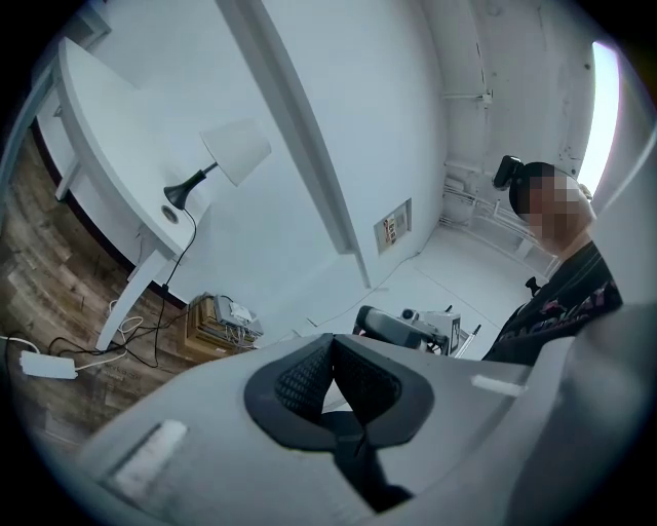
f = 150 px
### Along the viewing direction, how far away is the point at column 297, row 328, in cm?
153.6

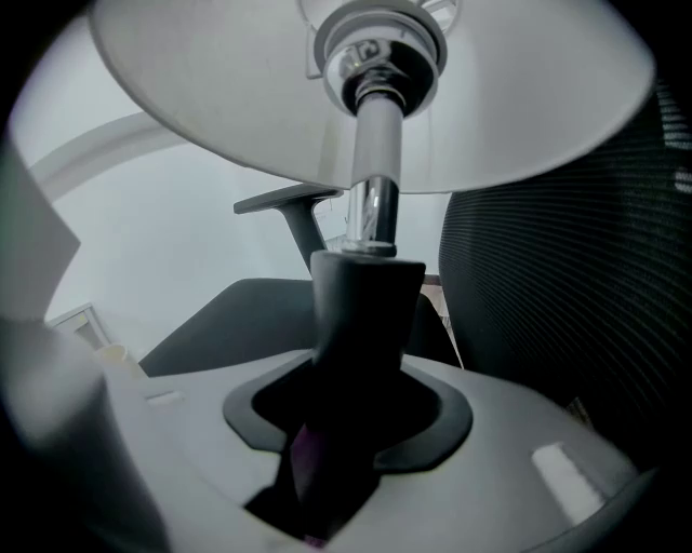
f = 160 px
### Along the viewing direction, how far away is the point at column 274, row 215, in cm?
88.4

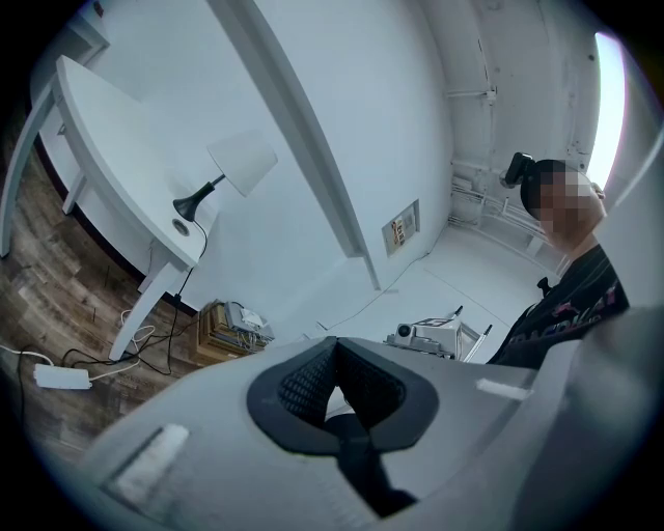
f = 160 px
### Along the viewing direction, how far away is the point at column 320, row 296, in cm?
146.7

